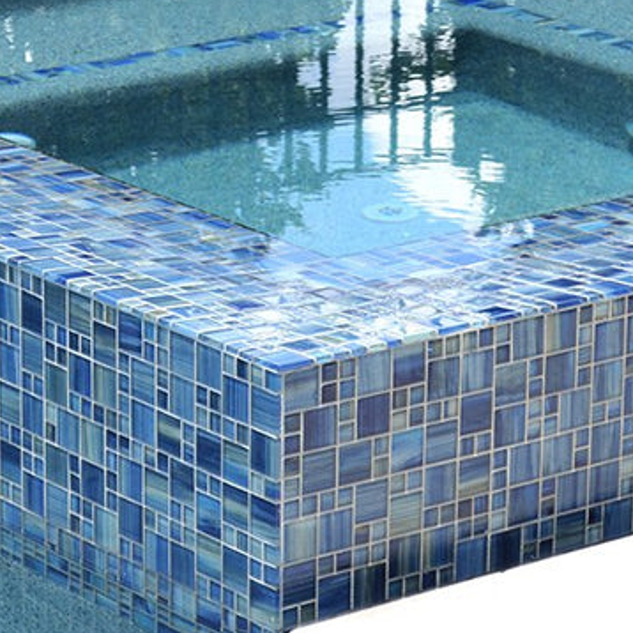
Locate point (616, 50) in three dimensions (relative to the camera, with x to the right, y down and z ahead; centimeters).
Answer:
(65, -58, 589)

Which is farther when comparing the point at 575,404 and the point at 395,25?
the point at 395,25

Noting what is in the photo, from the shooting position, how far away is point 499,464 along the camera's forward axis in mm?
4144

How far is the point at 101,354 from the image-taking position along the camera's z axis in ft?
13.6

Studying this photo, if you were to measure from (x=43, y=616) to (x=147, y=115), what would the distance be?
1338 millimetres

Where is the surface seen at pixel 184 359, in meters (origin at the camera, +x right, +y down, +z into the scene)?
(-0.19, 0.06, 3.99)

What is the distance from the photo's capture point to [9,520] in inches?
176

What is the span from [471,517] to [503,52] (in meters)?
1.90

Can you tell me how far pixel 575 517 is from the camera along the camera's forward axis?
14.0ft

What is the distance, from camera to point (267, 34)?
5966mm

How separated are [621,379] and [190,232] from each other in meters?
0.76

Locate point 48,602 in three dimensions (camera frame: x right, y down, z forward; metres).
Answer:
(-0.43, 0.46, 4.34)

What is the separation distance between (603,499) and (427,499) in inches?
13.9

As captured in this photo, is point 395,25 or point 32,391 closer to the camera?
point 32,391

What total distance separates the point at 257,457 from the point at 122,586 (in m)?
0.45

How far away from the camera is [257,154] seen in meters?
5.11

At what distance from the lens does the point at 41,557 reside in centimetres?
440

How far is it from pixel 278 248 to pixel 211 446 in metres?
0.54

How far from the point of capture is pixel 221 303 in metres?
4.12

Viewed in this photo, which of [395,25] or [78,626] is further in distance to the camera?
[395,25]

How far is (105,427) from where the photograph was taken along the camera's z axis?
4.19 meters
